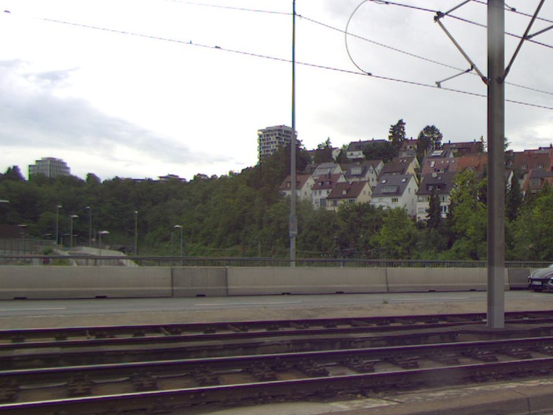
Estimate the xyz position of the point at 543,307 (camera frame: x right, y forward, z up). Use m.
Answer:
(6.53, 14.06, -2.35)

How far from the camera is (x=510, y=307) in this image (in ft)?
45.1

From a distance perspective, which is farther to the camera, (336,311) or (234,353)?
(336,311)

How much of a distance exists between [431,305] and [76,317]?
759 centimetres

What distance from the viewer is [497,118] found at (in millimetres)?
10589

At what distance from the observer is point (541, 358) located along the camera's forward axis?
7.48m

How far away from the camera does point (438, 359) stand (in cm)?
809

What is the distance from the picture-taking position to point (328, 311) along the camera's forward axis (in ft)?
43.1

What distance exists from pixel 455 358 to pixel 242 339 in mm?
3004

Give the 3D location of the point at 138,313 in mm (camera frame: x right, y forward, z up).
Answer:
(-2527, 12115, -1944)

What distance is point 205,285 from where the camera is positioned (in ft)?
66.2

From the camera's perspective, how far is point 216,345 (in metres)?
8.78

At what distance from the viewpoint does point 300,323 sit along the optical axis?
414 inches

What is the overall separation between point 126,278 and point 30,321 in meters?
8.03

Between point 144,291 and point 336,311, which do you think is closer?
point 336,311

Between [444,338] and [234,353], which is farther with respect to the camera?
[444,338]

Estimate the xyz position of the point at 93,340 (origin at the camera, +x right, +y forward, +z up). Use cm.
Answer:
(-260, 949, -187)

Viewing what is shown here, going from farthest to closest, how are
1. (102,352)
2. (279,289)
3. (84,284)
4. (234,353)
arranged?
(279,289) > (84,284) > (102,352) > (234,353)

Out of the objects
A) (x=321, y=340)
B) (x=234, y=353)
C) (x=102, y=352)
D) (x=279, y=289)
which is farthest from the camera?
(x=279, y=289)

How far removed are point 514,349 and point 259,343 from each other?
3.79 metres

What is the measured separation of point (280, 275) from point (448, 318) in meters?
10.2

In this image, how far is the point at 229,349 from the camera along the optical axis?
8.87 metres

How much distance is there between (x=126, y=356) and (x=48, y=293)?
11024 mm
